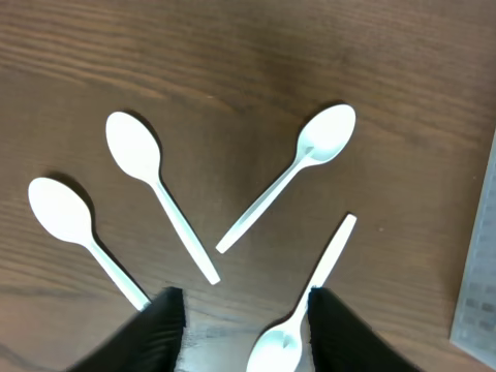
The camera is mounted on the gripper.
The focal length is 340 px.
Relative to the gripper, how far over to the left or right is the handle near x=183, y=228 in millimeters? No need to be exact. Just the number. Positive means left.
Answer:
51
gripper has to go left to reach the white plastic spoon near x=130, y=140? True or false?
Answer:
true
Question for the scene: gripper goes 400 millimetres ahead in its facing direction — is the handle near x=183, y=228 still beyond it? True or false?
Answer:
false
Along the approach direction, how far is the white plastic spoon near x=130, y=140 past the fingertips in millimeters? No need to be exact. Just the number.
Answer:
206
